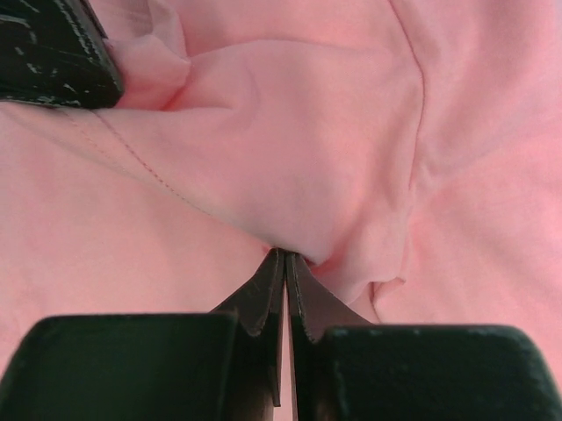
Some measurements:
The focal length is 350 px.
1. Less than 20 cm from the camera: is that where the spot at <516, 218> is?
yes
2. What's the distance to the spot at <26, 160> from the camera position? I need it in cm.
The spot at <26, 160> sits about 16.2 cm away.
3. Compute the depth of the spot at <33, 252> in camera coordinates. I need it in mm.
173 mm.
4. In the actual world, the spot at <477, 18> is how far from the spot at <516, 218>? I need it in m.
The distance is about 0.088 m.
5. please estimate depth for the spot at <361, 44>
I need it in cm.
The spot at <361, 44> sits about 14.3 cm away.
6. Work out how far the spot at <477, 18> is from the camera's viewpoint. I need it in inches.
That's 5.5 in.
